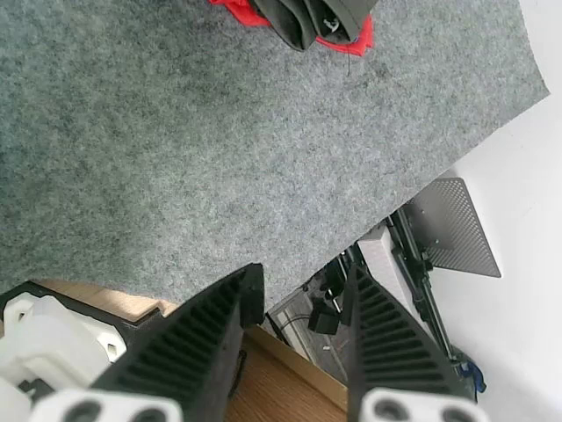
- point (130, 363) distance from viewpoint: 0.084 meters.
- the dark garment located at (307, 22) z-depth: 0.198 meters.
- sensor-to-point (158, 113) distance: 0.219 meters.
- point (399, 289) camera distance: 0.997 meters.
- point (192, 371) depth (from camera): 0.086 meters.
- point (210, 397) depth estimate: 0.085 meters.
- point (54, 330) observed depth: 0.121 meters.
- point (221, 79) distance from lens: 0.236 meters.
